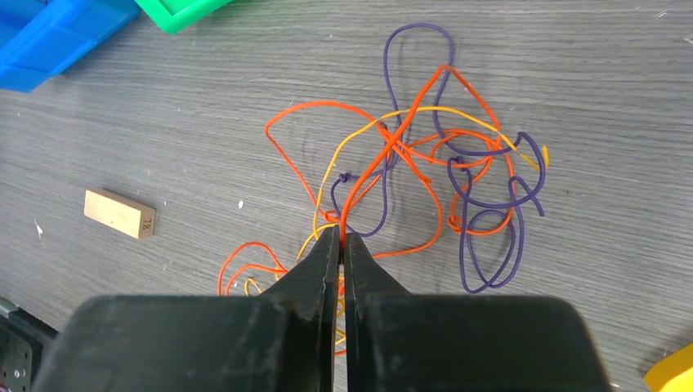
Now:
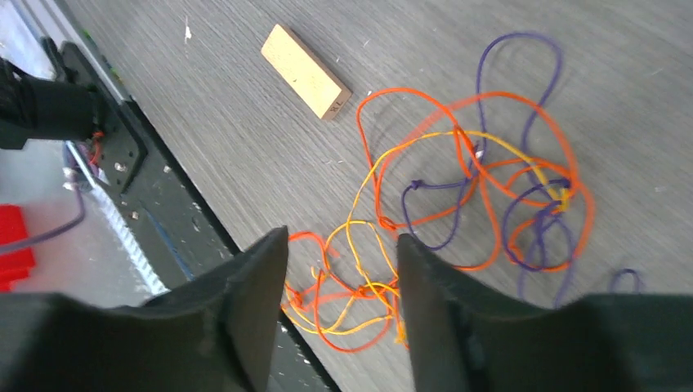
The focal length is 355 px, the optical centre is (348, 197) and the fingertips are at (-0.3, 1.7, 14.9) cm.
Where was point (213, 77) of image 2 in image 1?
[68, 252]
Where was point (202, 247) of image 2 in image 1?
out of view
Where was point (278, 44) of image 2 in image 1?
[92, 203]
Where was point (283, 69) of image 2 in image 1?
[102, 219]
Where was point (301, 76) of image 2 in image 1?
[114, 216]
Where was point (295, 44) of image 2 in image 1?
[101, 196]
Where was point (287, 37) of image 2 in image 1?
[96, 195]
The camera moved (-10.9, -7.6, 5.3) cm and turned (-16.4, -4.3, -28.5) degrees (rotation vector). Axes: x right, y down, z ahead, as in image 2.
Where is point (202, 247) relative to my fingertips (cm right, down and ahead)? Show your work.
Same point in image 1: out of view, so can't triangulate
Depth by eye ~ 32.9 cm
Right of the camera ~ -13.7 cm
Down from the camera ~ 4.6 cm
From the fingertips = (right, down, depth) - fingertips = (-13.7, 4.6, 32.9) - (-0.3, 1.7, 14.9) = (-13.4, 2.9, 18.0) cm
Between the fingers? no
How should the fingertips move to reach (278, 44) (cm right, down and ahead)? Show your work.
Same point in image 1: (92, 203)
Lens distortion: small
With the camera's turn undone = (92, 203) rotated by (16.4, 4.3, 28.5) degrees = (164, -18)
Shift in x = 164 - 278 = -114 px
Pixels from centre = 164 - 348 = -184 px
Depth = (focal length * move right - pixels from centre * move ahead) / shift = (355 * (-10.9) - (-184) * 5.3) / (-114) = (-3869.5 - (-975.2)) / (-114) = -2894.3 / (-114) = 25.4 cm
Right of the camera = (x - centre x) * depth / focal length = (278 - 348) * 25.4 / 355 = -5.0 cm
Down from the camera = (y - centre y) * depth / focal length = (44 - 197) * 25.4 / 355 = -10.9 cm
From the fingertips = (right, down, depth) - fingertips = (-5.0, -10.9, 25.4) - (-0.3, 1.7, 14.9) = (-4.7, -12.6, 10.5) cm
Between the fingers? no
